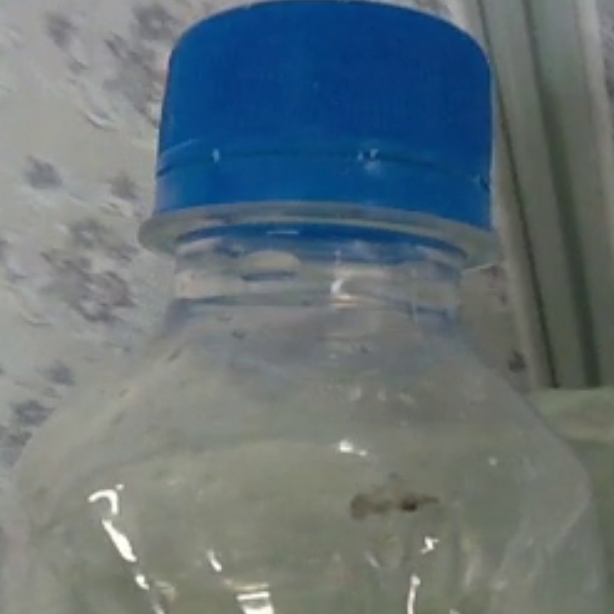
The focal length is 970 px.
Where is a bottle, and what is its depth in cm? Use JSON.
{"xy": [302, 607], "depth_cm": 6.1}
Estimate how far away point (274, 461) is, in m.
0.066
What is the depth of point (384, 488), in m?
0.066
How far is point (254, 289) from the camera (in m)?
0.078
